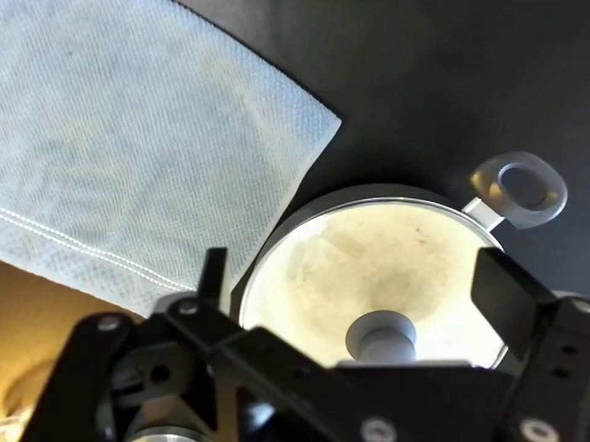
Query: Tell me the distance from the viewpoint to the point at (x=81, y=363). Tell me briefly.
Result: From the lens, the point at (x=81, y=363) is about 9.1 centimetres away.
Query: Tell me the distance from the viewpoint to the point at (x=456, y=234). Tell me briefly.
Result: From the lens, the point at (x=456, y=234) is about 48.8 centimetres away.
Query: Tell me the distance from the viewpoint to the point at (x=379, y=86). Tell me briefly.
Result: From the lens, the point at (x=379, y=86) is about 42.4 centimetres away.
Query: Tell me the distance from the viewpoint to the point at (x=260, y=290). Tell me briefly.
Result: From the lens, the point at (x=260, y=290) is about 48.3 centimetres away.
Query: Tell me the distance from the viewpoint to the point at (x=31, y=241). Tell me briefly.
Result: From the lens, the point at (x=31, y=241) is about 48.9 centimetres away.
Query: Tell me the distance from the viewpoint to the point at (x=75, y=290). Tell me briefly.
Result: From the lens, the point at (x=75, y=290) is about 51.9 centimetres away.
